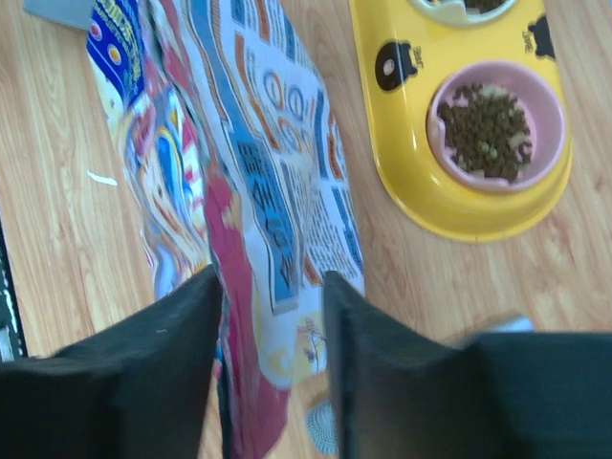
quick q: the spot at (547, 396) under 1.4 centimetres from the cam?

No

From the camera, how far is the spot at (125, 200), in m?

Approximately 0.416 metres.

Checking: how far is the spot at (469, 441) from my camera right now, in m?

It's 0.041 metres away.

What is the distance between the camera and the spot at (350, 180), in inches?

17.0 inches from the camera.

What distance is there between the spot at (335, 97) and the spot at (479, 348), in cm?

About 43.2 centimetres apart.

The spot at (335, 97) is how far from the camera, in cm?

Somewhere near 44.2 centimetres.

